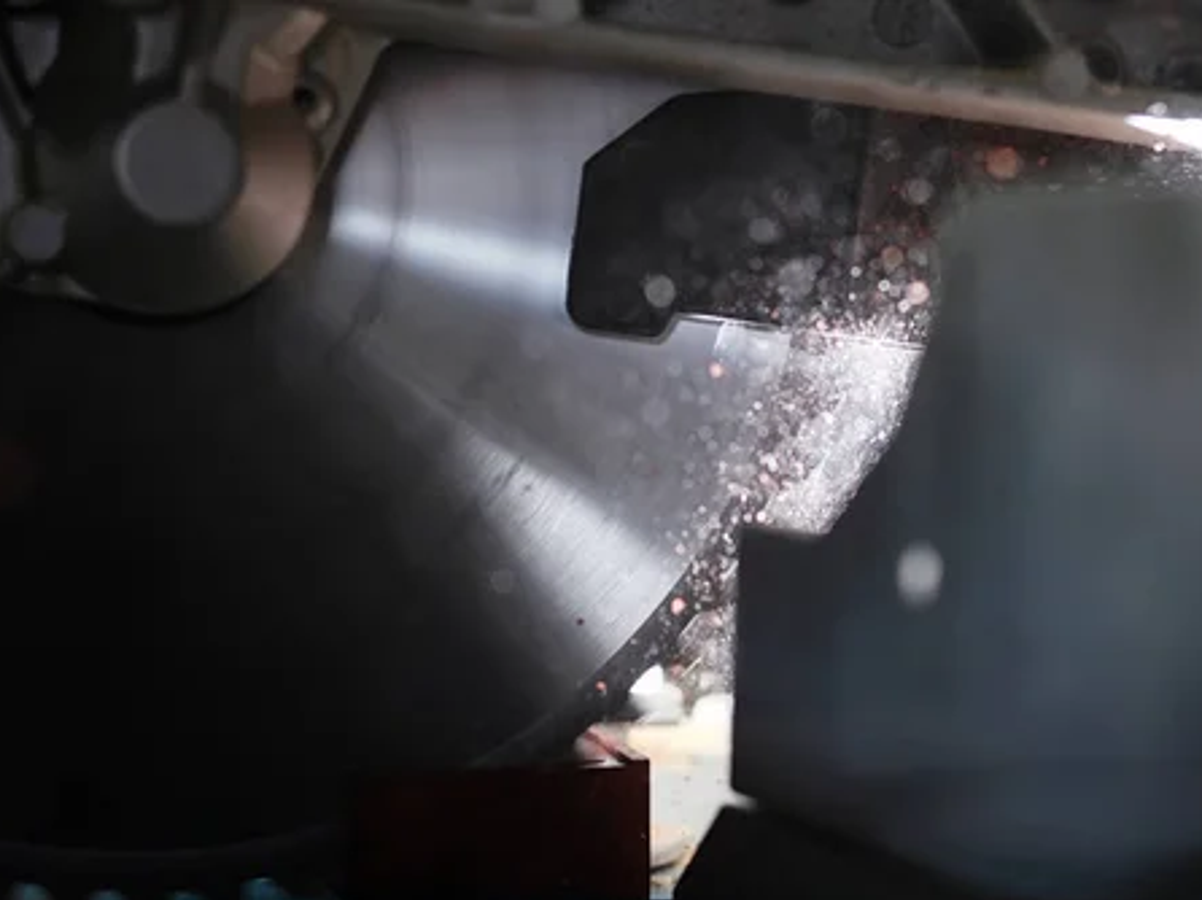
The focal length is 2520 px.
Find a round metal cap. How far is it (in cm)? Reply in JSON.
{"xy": [179, 165], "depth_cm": 78.6}
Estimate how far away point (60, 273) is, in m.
0.801
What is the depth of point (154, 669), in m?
0.825
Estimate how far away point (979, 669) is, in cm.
74.4
